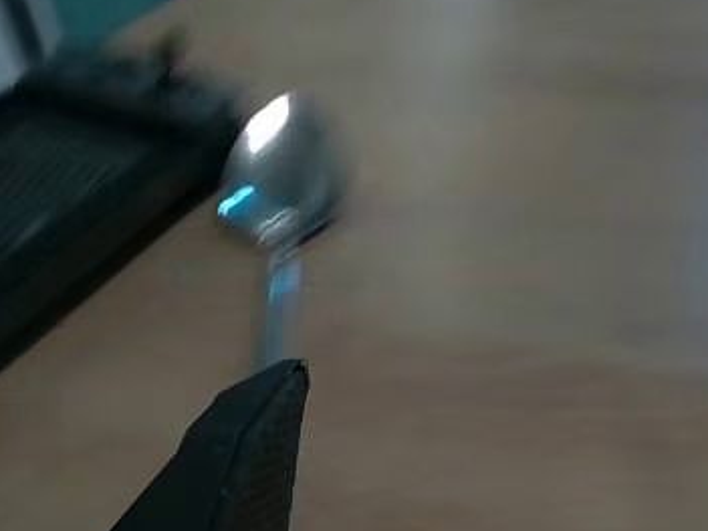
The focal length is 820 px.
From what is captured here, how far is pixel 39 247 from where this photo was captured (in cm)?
23.5

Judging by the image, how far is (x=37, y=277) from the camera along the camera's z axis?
23.1 centimetres

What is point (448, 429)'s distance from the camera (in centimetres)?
19.4

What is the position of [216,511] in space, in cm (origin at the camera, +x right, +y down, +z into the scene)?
(-1.2, 2.2, 7.4)

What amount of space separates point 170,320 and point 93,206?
4.2cm

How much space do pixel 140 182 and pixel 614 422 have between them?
16.0 centimetres

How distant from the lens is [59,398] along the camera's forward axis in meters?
0.219

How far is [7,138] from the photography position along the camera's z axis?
0.930ft

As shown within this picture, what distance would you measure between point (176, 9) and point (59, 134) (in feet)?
0.638

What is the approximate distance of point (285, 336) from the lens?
8.97 inches

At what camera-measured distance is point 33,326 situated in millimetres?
235

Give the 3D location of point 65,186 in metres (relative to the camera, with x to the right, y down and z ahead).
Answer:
(-0.087, -0.024, 0.260)

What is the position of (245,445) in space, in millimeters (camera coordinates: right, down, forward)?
(-11, 18, 84)

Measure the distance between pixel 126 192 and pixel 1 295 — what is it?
0.052 m

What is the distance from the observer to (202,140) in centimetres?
28.0

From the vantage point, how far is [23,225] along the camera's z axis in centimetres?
24.4

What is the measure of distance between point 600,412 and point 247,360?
0.093m
